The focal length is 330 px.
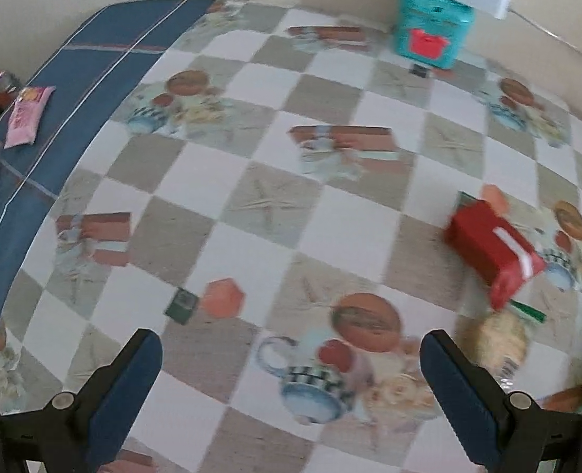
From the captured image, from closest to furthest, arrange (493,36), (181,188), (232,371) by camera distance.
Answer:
(232,371), (181,188), (493,36)

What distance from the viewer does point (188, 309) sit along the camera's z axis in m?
0.225

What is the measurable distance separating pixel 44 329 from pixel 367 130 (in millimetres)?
344

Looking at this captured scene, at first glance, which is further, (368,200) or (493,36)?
(493,36)

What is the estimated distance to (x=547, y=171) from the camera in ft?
0.844

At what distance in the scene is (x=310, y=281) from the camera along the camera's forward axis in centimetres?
23.0

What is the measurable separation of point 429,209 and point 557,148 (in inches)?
8.33

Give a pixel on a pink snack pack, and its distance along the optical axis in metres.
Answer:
(27, 117), 0.289 metres

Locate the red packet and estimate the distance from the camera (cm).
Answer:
(494,249), 19.6 cm

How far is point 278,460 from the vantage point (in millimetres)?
183

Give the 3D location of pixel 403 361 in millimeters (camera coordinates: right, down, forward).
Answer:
(79, 87, 205)

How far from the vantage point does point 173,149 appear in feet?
0.916

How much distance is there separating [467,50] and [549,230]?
0.255 metres

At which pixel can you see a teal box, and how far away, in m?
(430,27), 0.264 m

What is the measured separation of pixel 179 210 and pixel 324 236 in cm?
11.9

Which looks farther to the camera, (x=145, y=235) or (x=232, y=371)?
(x=145, y=235)

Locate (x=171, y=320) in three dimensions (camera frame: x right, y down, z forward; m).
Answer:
(-0.088, 0.061, 0.222)

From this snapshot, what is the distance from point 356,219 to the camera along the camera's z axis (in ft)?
0.808

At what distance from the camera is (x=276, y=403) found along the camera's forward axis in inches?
7.83

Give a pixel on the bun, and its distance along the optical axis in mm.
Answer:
(499, 341), 186 mm

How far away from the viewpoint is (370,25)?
0.345 meters
